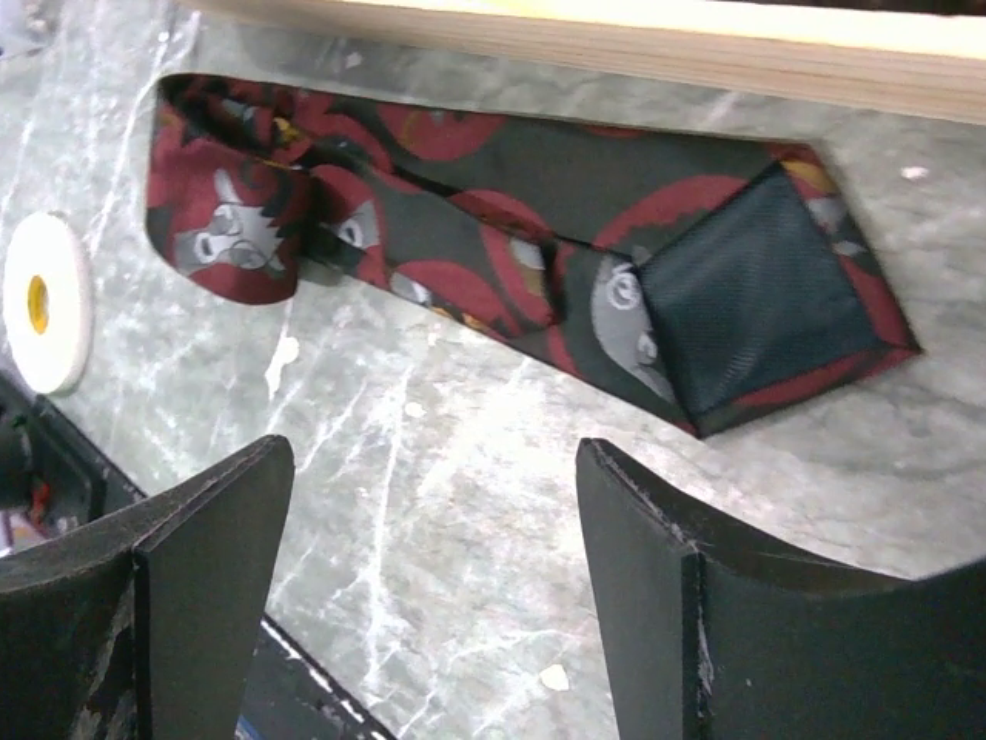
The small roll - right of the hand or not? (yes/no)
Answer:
No.
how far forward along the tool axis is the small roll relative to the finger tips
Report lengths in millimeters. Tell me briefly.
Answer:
250 mm ahead.
